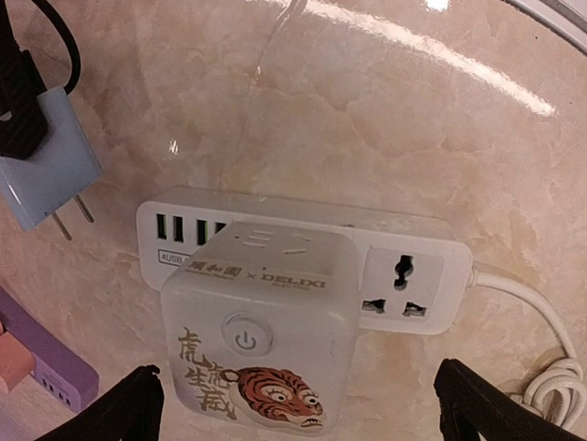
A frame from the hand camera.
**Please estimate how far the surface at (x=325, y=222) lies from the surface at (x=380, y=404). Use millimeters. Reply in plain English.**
A string stretched from the surface at (x=325, y=222) to the surface at (x=380, y=404) would measure 145 millimeters.

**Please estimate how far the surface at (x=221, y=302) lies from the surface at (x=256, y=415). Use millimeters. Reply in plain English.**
A string stretched from the surface at (x=221, y=302) to the surface at (x=256, y=415) would measure 43 millimeters.

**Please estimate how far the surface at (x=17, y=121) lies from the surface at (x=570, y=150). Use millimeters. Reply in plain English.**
A string stretched from the surface at (x=17, y=121) to the surface at (x=570, y=150) would measure 247 millimeters.

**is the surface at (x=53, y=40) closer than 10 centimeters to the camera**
No.

